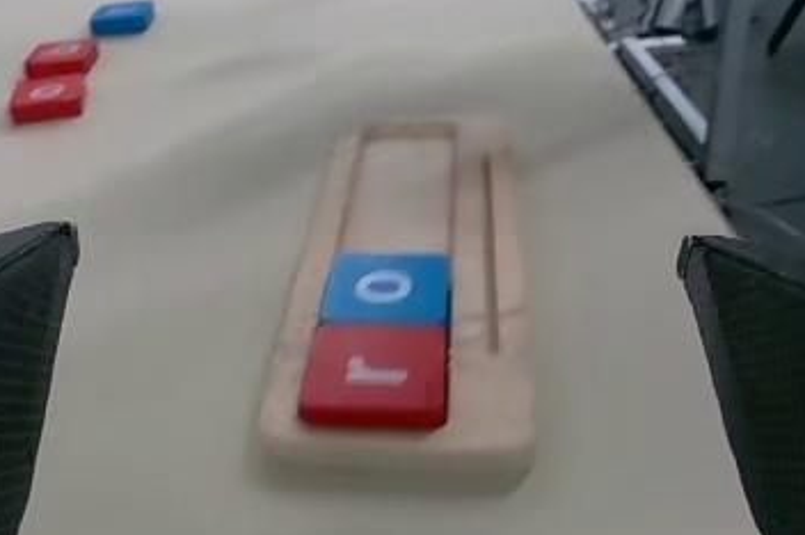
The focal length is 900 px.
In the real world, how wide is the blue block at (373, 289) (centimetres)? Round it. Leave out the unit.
3
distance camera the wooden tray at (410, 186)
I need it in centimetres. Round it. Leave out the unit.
28
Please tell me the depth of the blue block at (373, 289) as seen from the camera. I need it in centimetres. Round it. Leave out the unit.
22
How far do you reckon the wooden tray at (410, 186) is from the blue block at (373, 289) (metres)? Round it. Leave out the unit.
0.06
